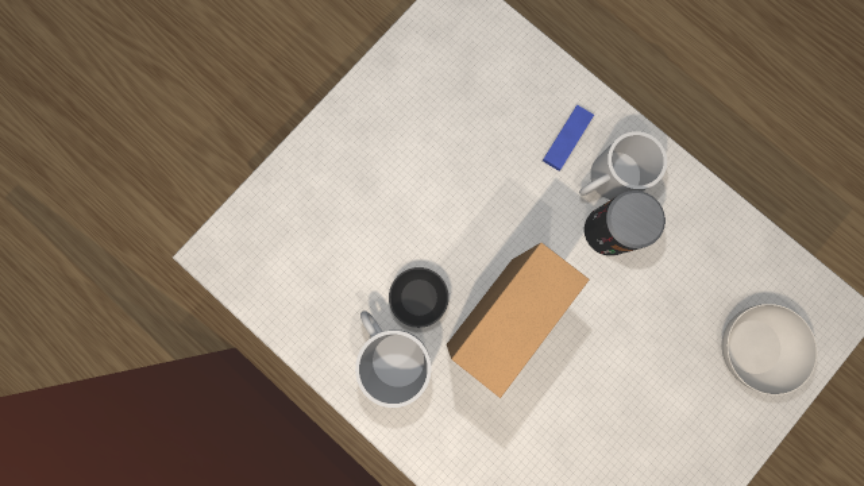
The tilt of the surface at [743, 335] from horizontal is 0°.
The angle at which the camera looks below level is 83°.
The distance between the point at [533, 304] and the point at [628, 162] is 348 millimeters.
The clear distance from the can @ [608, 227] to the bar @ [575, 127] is 76 millimeters.
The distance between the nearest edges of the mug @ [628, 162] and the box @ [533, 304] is 125 millimeters.
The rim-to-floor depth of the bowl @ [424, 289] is 25 millimeters.
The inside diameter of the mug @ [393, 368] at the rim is 84 millimeters.
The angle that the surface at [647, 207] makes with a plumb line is 89°.
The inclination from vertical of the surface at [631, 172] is 89°.
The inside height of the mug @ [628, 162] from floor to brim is 79 millimeters.
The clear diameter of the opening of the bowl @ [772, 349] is 117 millimeters.
